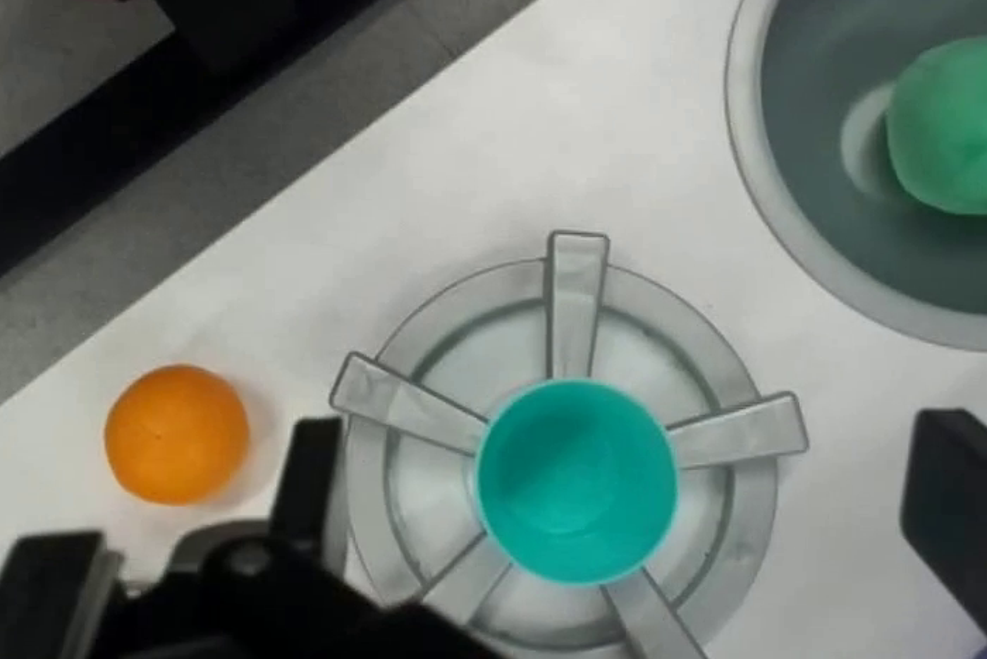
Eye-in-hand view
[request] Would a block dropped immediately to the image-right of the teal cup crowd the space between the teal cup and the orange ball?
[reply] no
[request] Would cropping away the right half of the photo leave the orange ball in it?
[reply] yes
